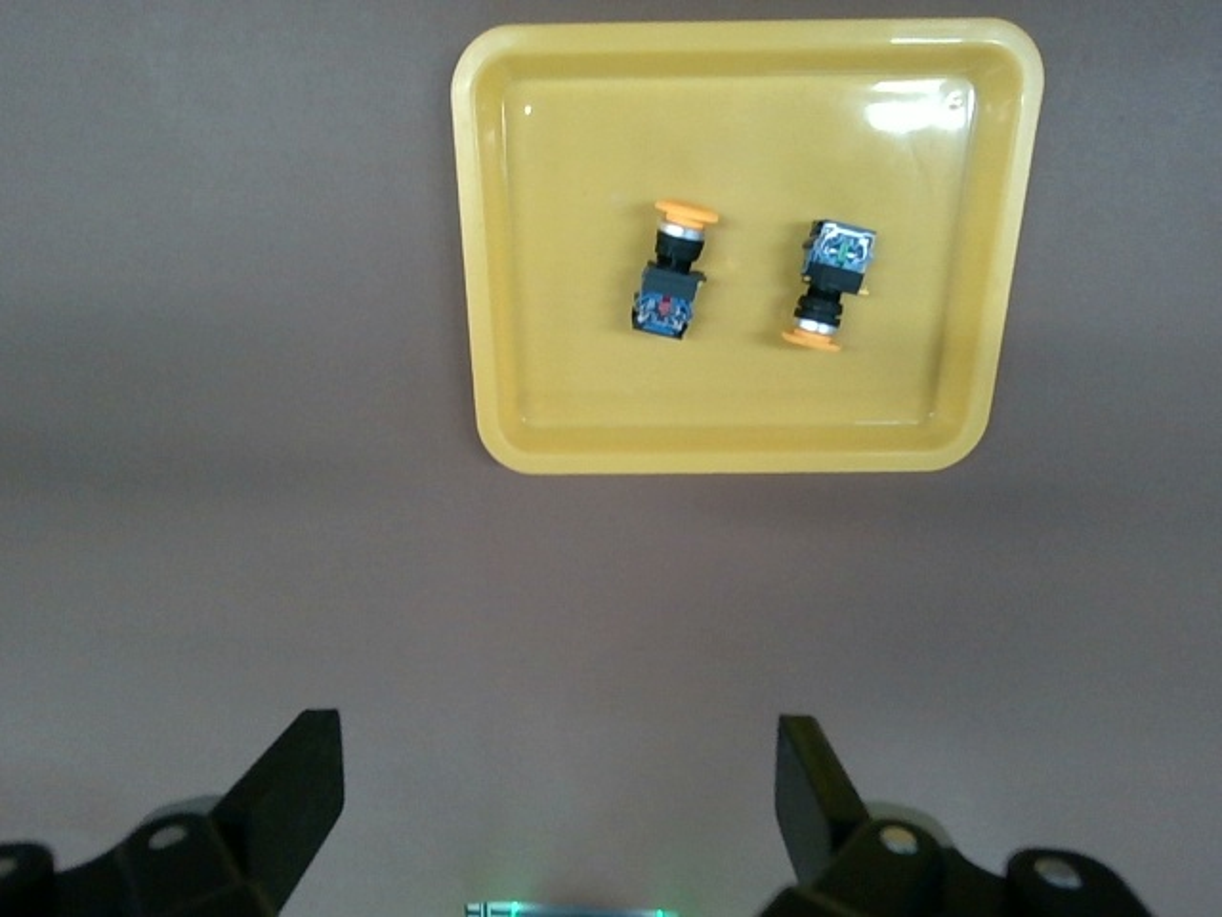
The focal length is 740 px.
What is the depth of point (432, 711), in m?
0.593
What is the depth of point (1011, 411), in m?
0.505
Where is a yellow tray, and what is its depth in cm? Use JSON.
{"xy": [503, 409], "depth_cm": 49.2}
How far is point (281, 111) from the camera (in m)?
0.447
